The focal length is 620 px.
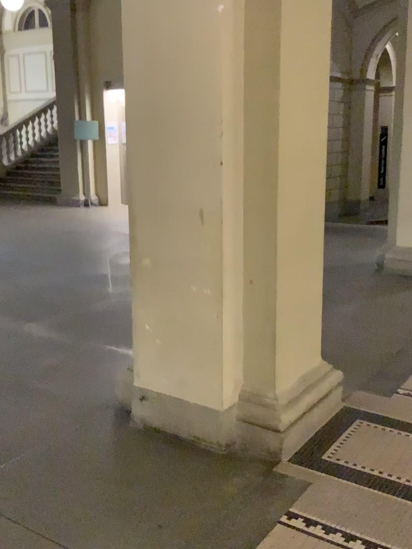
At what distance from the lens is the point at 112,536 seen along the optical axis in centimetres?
240

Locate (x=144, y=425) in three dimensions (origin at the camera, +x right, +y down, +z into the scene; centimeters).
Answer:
(-32, 79, 328)

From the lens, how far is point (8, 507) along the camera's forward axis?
2.59 metres

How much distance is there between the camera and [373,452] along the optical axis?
9.81 ft

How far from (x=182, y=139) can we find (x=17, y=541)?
1.80 metres

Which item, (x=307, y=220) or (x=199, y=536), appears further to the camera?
(x=307, y=220)

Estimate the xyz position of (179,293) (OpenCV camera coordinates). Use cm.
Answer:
(-13, 9, 300)

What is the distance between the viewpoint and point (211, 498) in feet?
8.65

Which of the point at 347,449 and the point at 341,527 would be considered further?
the point at 347,449

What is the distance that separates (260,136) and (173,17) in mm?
655

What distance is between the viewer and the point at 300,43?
286 centimetres

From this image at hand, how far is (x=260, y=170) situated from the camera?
113 inches

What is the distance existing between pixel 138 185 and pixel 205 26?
0.81m

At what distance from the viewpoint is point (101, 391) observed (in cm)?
374

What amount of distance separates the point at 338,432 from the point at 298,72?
1787mm

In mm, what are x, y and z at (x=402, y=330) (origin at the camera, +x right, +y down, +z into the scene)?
(1484, 422, 4718)

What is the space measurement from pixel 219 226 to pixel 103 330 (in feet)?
7.57

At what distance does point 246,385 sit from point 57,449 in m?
0.97

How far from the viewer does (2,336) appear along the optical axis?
15.4ft

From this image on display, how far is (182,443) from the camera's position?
122 inches
